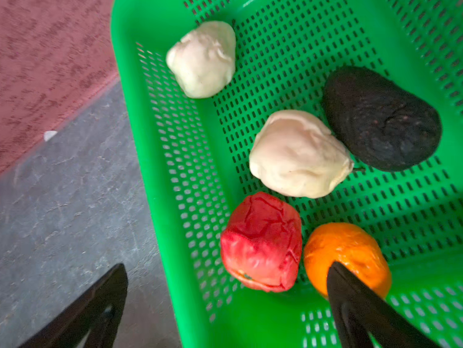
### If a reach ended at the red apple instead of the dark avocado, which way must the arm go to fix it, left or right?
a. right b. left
a. right

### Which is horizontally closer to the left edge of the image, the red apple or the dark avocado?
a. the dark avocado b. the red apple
b. the red apple

